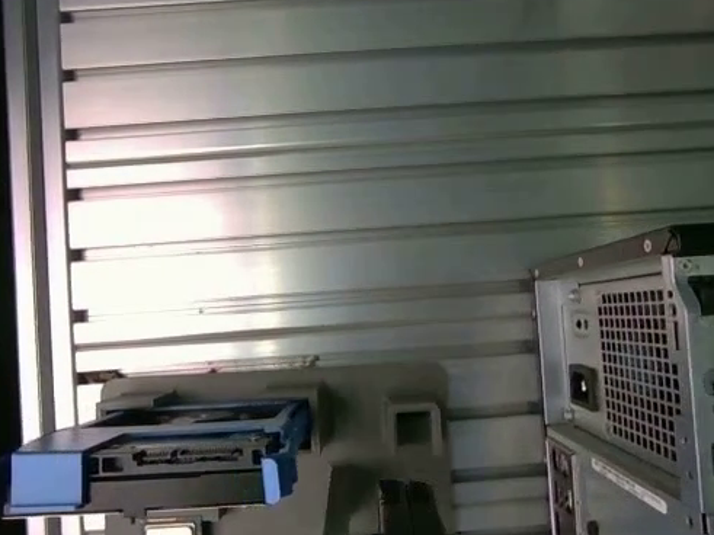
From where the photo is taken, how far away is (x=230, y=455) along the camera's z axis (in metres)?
0.214

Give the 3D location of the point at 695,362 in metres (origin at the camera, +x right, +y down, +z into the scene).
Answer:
(0.120, 0.034, 0.198)

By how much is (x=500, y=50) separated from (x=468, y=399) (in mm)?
233

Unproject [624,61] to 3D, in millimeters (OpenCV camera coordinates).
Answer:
(181, -139, 388)

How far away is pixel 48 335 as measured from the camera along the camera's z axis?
0.374 metres

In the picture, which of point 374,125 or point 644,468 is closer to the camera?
point 644,468

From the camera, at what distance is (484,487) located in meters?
0.364

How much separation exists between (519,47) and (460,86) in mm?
49

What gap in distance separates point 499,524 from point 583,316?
14.7 cm

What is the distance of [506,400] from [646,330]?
131mm

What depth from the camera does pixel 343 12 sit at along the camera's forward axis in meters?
0.390

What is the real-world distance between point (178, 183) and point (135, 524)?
21.6cm

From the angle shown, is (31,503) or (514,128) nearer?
(31,503)

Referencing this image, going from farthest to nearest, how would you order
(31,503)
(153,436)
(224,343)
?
(224,343) → (153,436) → (31,503)

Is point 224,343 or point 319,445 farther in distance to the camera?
point 224,343

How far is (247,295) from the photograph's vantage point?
1.228ft

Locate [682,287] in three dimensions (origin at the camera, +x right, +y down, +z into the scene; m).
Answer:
(0.118, 0.007, 0.204)

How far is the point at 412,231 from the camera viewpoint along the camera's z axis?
378mm

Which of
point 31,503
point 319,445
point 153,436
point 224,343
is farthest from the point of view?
point 224,343

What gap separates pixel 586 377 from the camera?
31.8cm

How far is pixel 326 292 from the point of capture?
37.4cm

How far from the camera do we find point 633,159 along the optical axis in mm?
382

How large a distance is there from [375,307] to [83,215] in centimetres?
20.0
